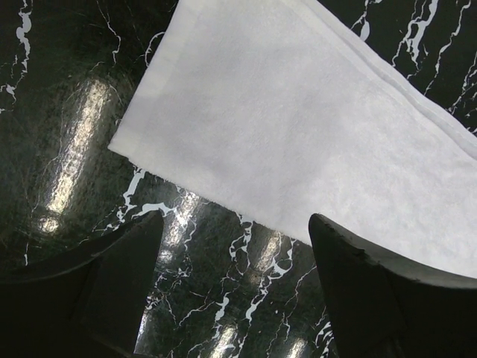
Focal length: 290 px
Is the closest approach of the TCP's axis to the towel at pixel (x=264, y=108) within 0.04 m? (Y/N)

Y.

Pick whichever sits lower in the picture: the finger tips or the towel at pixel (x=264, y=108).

The finger tips.

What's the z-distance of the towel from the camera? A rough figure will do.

0.24 m.

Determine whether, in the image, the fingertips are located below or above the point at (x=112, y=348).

Above.

